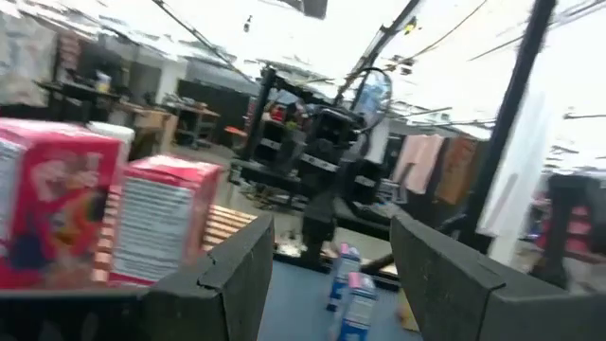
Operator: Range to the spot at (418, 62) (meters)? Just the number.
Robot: 4.69
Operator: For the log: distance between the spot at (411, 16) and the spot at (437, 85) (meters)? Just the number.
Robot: 2.47
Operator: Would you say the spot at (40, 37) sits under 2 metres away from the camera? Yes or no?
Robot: No
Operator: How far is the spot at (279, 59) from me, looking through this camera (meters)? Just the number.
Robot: 5.03
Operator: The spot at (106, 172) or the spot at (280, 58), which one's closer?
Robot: spot at (106, 172)
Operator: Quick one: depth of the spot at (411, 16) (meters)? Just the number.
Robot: 2.71
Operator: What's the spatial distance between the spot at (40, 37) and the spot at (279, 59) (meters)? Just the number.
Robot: 3.32
